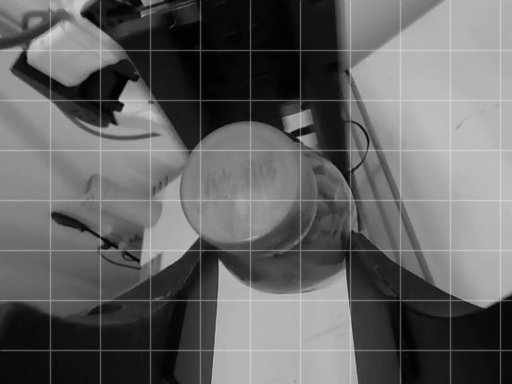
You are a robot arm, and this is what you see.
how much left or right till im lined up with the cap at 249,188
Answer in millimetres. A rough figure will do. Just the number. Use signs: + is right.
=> -10
